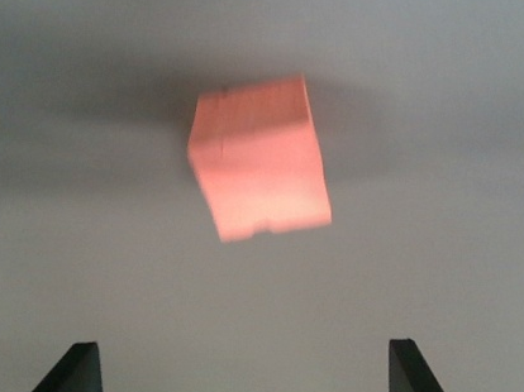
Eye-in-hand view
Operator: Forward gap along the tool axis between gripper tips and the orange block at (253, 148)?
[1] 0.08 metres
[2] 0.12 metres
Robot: [1] 0.08 metres
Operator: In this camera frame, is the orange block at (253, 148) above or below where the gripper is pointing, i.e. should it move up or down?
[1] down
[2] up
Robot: [2] up
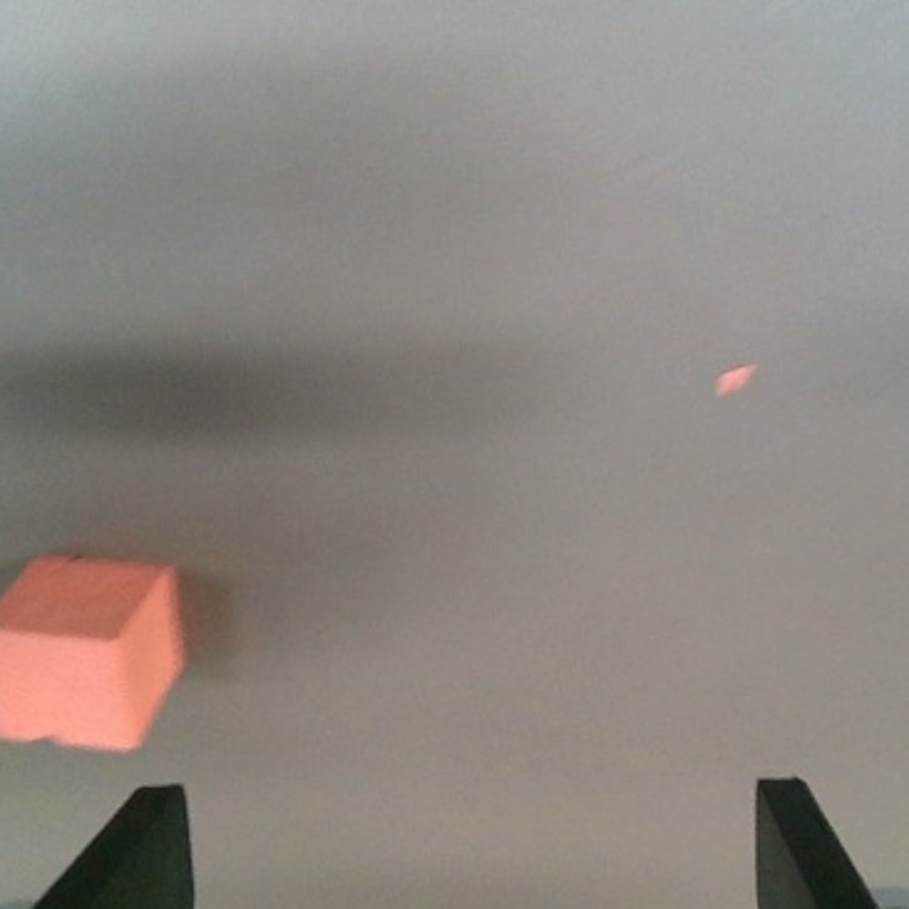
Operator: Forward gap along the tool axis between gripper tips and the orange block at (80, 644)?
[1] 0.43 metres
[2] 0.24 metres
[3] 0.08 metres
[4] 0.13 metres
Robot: [2] 0.24 metres
